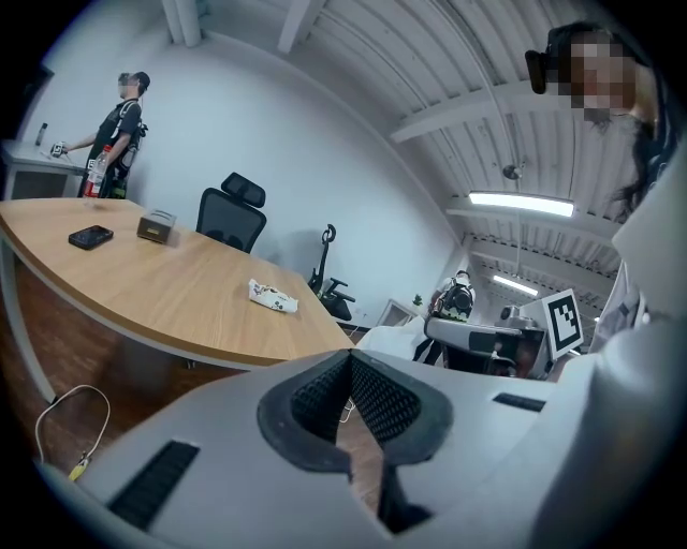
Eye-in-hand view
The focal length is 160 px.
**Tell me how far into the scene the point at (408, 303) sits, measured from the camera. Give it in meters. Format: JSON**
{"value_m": 3.26}

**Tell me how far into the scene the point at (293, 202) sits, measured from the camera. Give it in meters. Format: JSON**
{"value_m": 1.63}

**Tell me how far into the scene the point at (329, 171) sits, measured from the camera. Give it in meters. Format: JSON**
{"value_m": 1.68}

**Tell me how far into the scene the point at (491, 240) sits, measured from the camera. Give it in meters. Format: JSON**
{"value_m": 3.22}

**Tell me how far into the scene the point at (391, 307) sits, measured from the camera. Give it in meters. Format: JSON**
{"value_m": 2.92}

